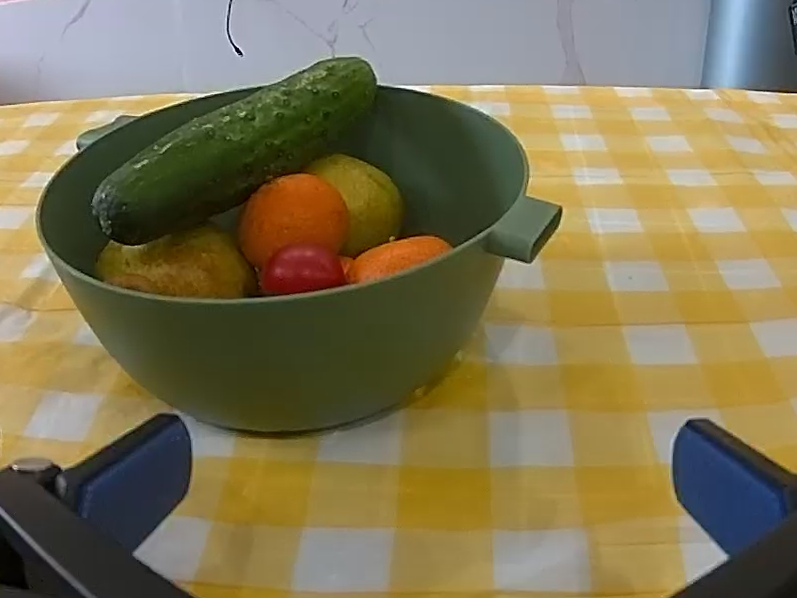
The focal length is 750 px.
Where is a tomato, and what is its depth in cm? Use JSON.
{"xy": [301, 269], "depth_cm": 26.1}
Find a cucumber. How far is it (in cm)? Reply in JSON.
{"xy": [236, 150], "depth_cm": 28.1}
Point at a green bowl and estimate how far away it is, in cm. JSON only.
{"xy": [285, 361], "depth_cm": 22.6}
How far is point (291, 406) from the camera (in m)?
0.246
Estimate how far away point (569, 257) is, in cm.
38.1
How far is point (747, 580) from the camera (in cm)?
6.3
